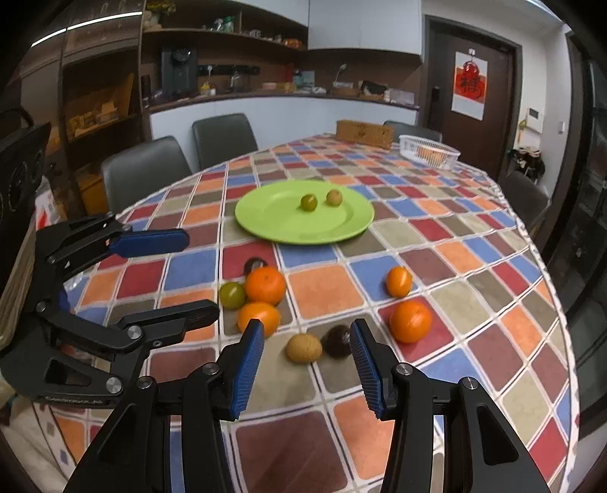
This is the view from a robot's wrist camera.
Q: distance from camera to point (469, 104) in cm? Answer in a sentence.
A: Measured from the camera, point (469, 104) is 144.9cm away.
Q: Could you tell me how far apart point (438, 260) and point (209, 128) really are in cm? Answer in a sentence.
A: A straight line from point (438, 260) to point (209, 128) would be 116.6cm long.
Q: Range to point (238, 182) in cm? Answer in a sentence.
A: In camera coordinates, point (238, 182) has a depth of 51.0cm.
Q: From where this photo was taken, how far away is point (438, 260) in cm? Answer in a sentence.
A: The z-distance from the camera to point (438, 260) is 29.7cm.
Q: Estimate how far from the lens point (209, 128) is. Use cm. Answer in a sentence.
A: Seen from the camera, point (209, 128) lies at a depth of 97.0cm.
